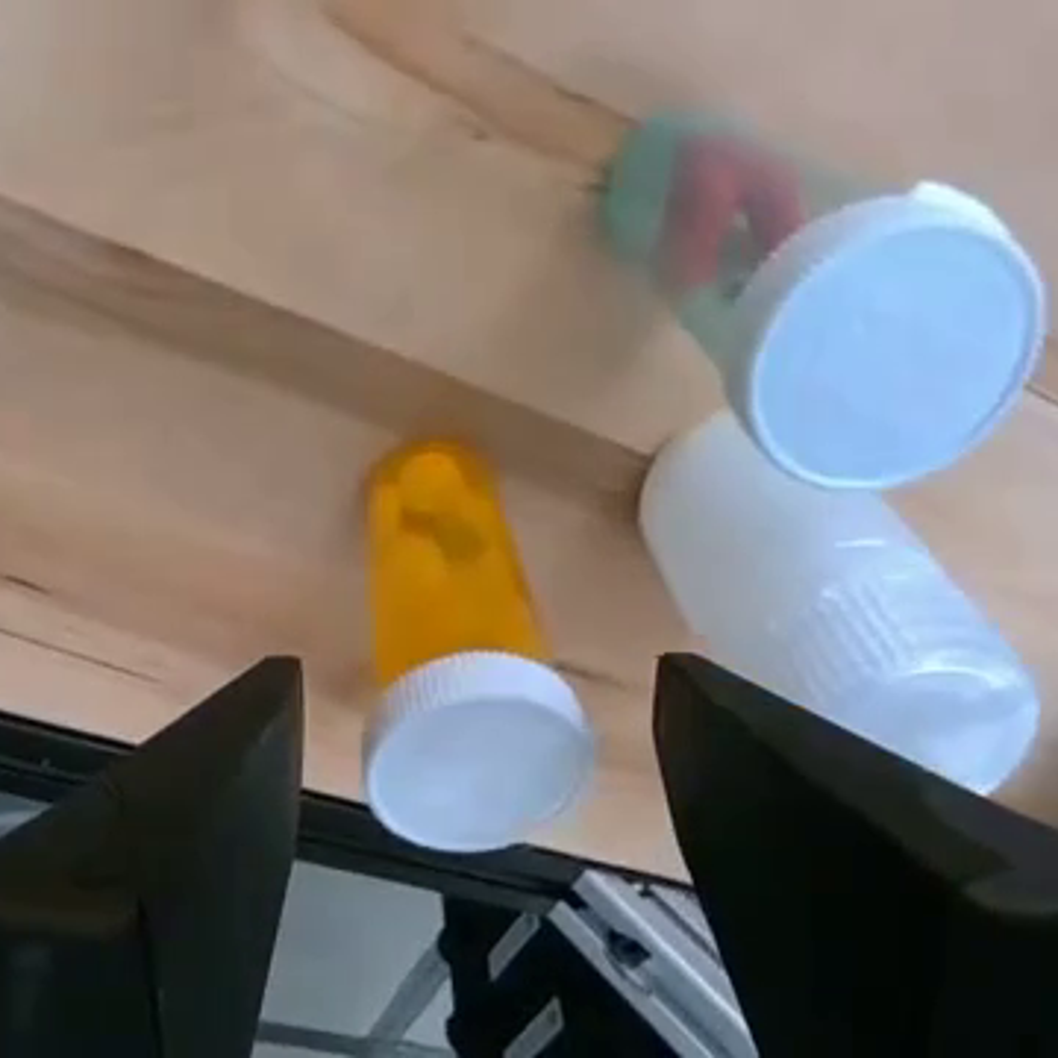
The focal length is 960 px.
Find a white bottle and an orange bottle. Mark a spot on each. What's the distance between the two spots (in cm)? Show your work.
White bottle: pixel (839, 618), depth ≈ 11.8 cm
Orange bottle: pixel (448, 586), depth ≈ 12.8 cm
Difference in the image plane ≈ 4.8 cm
Depth difference = 12.8 - 11.8 = 1.0 cm
Straight-line distance = √(difference in the image plane² + depth difference²) = √(4.8² + 1.0²) = 4.9 cm
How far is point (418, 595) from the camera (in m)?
0.128
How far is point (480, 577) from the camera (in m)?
0.130
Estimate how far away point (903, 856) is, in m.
0.062
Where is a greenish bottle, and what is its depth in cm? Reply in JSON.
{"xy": [824, 295], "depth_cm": 8.2}
